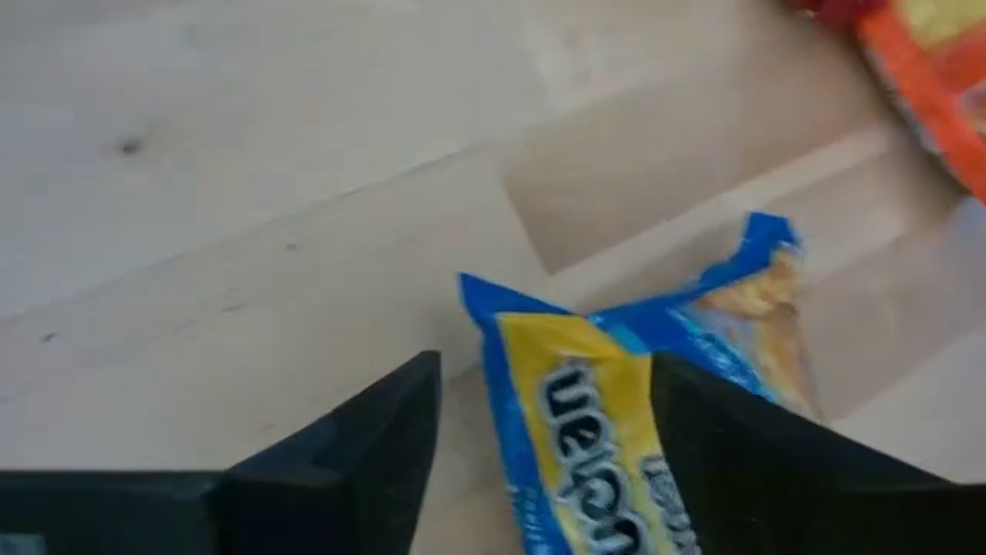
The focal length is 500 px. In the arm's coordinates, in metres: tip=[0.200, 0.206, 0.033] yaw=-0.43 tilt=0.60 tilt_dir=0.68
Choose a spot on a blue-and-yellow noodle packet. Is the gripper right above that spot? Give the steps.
Blue-and-yellow noodle packet: pixel (566, 361)
Going straight down, the gripper lands at: (524, 370)
Error right in the picture ≈ 0.009 m
Error up in the picture ≈ 0.002 m
Picture right, in the arm's axes = (cos(yaw), sin(yaw)) = (cos(-0.43), sin(-0.43)) = (0.909, -0.417)
Picture up, in the arm's axes = (-sin(yaw), cos(yaw)) = (0.417, 0.909)
Move = error right × picture right + error up × picture up = 0.009 × (0.909, -0.417) + 0.002 × (0.417, 0.909) = (0.009, -0.002) m
Goal = tip + move = (0.200, 0.206) + (0.009, -0.002) = (0.209, 0.204) m
Length of the move = √(0.009² + (-0.002)²) = 0.009 m
Lined up (within 0.02 m)? 0.009 < 0.02, so yes
